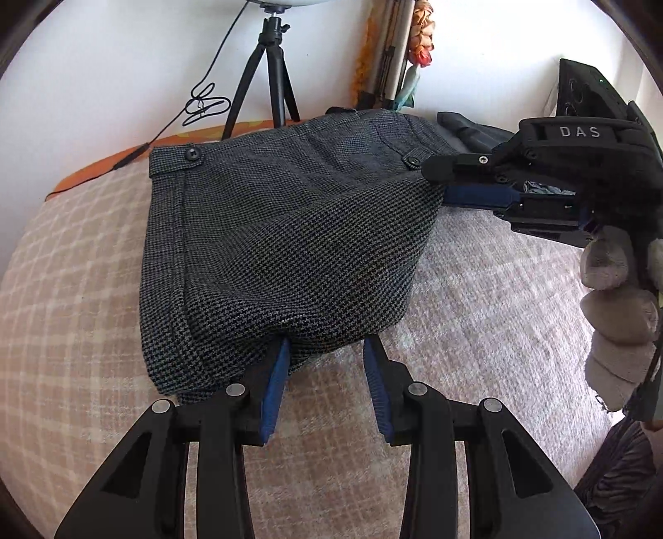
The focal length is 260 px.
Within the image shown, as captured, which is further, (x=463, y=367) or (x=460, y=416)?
(x=463, y=367)

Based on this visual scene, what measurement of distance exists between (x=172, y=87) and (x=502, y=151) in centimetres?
44.9

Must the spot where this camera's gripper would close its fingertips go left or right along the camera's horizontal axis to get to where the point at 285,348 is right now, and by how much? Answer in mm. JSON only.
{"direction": "left", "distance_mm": 19}

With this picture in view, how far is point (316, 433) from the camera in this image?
12.7 centimetres

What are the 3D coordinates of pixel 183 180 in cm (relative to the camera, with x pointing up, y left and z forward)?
(8.9, 13.6, 20.1)

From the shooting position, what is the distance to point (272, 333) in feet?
0.386

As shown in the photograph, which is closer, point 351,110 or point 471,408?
point 471,408

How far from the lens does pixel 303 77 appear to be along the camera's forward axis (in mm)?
326

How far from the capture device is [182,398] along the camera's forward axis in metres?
0.118

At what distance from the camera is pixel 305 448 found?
0.121m

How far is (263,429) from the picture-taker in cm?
6.4

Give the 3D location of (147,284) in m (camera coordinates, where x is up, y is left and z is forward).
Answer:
(-0.006, 0.117, 0.134)

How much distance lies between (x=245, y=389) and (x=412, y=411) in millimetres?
55

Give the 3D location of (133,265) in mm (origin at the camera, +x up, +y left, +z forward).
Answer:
(8, 169, 174)

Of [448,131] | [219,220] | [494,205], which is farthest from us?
[448,131]

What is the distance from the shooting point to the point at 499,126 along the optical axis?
46.3cm

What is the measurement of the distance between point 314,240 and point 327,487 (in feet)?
0.481

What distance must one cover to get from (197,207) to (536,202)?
26.5 cm

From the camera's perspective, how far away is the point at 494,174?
108 millimetres

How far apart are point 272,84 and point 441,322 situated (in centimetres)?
32.4

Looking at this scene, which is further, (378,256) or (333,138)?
(333,138)

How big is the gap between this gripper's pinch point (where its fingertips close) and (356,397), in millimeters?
46

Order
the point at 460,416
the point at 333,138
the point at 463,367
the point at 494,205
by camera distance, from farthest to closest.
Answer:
the point at 333,138 > the point at 463,367 > the point at 494,205 > the point at 460,416

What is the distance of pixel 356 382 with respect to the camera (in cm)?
15.0

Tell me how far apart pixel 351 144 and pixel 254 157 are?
112 mm

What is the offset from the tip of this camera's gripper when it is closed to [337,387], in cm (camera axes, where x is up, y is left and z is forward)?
(-3.4, -0.6, 1.6)

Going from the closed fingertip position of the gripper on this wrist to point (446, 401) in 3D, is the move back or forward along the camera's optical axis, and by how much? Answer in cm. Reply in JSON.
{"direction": "back", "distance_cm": 6.3}
